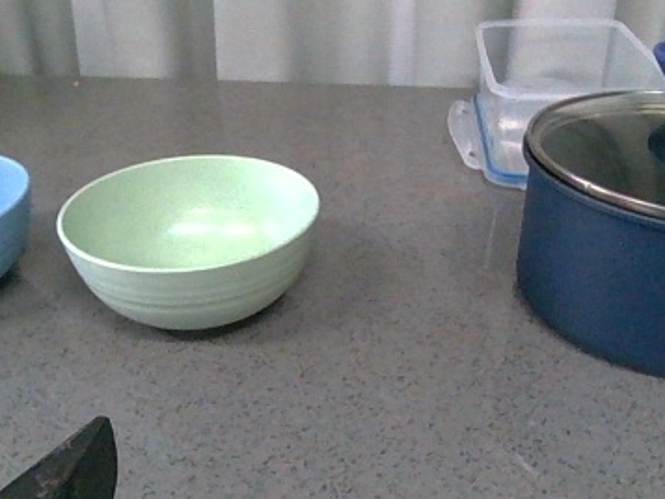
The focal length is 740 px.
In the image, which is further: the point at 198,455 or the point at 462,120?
the point at 462,120

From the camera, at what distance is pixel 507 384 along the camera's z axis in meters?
0.351

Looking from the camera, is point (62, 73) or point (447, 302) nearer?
point (447, 302)

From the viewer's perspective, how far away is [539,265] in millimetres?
386

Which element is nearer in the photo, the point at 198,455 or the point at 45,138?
the point at 198,455

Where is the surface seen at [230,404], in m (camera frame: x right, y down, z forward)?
(-0.047, 0.072, 0.340)

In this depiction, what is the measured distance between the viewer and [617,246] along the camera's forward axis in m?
0.333

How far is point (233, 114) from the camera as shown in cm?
70.3

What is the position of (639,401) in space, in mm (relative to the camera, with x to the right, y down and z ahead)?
(143, 71, 339)

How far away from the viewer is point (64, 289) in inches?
16.93

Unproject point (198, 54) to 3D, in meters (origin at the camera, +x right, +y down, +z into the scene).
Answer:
(-0.145, -0.211, 0.813)

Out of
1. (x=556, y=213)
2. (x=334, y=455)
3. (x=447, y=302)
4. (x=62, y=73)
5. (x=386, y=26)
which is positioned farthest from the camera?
(x=62, y=73)

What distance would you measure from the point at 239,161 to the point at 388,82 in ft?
1.251

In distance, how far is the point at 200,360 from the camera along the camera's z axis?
1.213 ft

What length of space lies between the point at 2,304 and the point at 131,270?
12.4cm

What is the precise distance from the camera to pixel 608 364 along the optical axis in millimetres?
363

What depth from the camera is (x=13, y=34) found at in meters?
0.790

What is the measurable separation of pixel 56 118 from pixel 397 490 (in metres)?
0.540

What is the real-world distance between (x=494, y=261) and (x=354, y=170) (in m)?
0.168

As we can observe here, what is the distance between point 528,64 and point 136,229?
470mm

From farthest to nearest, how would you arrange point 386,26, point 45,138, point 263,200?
1. point 386,26
2. point 45,138
3. point 263,200

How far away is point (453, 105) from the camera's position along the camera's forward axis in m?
0.697

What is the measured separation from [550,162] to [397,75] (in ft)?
1.477
